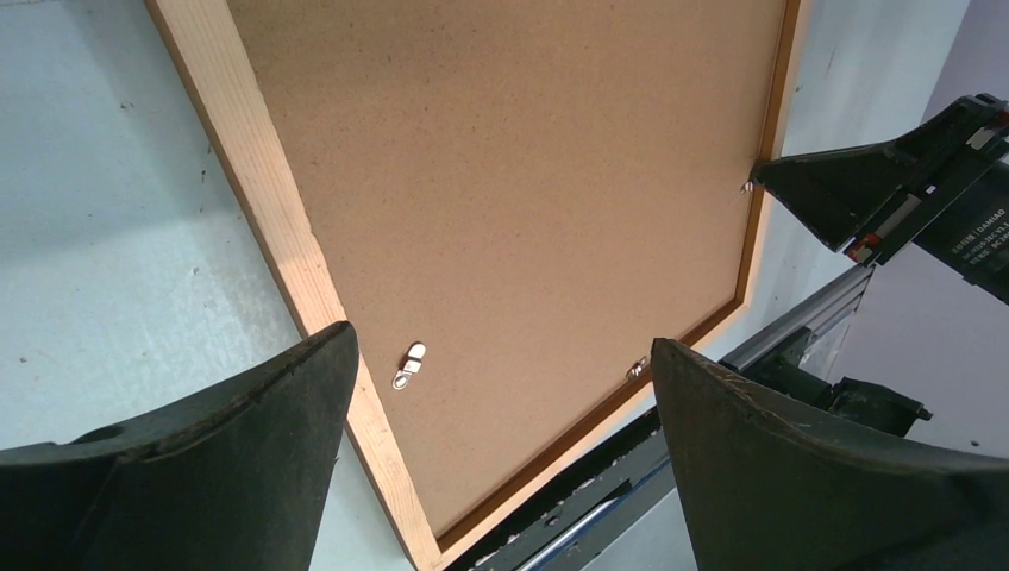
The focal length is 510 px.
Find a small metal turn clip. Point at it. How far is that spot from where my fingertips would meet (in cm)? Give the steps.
Where the fingertips would meet: pixel (501, 349), depth ≈ 14.9 cm
Small metal turn clip: pixel (408, 363), depth ≈ 23.4 cm
Ahead = object depth - fingertip depth = 23.4 - 14.9 = 8.5 cm
Right of the fingertips ≈ -4.3 cm
Down from the fingertips ≈ 1.7 cm
Distance = √(ahead² + right² + down²) = √(8.5² + (-4.3)² + 1.7²) = 9.7 cm
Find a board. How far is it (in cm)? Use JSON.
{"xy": [524, 156], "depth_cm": 22.7}
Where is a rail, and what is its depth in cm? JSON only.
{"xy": [280, 225], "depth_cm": 16.6}
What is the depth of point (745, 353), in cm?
53.8
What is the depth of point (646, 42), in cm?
24.6
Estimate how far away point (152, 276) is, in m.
0.16
